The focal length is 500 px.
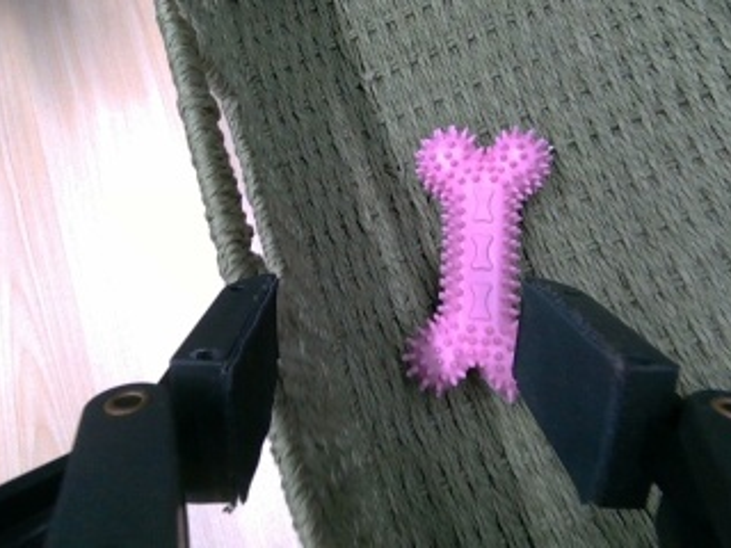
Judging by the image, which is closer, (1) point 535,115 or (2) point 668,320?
(2) point 668,320

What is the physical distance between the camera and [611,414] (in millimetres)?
72

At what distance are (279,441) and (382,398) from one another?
136 millimetres

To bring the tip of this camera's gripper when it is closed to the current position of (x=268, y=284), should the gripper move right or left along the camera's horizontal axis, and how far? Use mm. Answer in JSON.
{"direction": "left", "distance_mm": 25}

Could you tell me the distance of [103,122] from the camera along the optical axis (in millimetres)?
294

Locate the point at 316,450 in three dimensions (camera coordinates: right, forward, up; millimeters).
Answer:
(-13, 125, -45)

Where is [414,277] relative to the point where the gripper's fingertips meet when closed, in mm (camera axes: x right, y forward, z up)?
(18, 127, 5)

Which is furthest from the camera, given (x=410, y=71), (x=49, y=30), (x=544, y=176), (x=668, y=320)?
(x=49, y=30)

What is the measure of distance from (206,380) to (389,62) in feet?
0.77

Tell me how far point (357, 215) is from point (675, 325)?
0.15 metres

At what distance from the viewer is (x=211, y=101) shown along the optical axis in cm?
14.7

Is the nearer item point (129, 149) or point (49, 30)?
point (129, 149)

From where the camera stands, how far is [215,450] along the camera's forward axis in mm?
72

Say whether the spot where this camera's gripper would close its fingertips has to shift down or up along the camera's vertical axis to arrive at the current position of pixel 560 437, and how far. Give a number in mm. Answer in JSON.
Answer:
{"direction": "down", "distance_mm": 21}

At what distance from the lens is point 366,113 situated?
0.26m

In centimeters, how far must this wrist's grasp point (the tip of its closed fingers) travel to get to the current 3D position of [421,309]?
12.4

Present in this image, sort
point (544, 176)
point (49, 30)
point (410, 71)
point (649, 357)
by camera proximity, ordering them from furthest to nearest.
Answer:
point (49, 30)
point (410, 71)
point (544, 176)
point (649, 357)

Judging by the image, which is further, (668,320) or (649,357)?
(668,320)

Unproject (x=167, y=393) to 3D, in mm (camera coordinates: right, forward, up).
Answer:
(-28, 69, -17)

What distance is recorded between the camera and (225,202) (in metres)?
0.14

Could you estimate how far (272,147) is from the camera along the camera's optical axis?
0.26 metres

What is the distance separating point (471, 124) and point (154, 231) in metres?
0.18

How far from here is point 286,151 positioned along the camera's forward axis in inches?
10.34

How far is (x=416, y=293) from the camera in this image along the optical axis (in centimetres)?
23.7

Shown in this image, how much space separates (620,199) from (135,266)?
0.25 m

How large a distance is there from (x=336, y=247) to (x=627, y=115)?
15.1cm

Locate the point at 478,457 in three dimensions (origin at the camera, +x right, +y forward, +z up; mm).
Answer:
(49, 219, -81)
